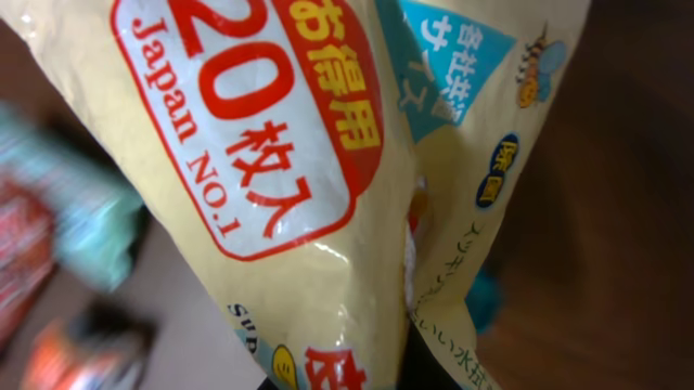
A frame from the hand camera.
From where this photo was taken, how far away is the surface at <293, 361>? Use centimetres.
6.0 cm
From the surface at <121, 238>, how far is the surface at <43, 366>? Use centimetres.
9.7 cm
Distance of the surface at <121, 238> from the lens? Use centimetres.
24.4 cm
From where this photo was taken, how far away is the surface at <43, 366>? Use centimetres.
23.5 cm
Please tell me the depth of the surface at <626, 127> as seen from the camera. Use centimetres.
23.0 cm
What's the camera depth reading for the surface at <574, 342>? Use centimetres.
24.3 cm
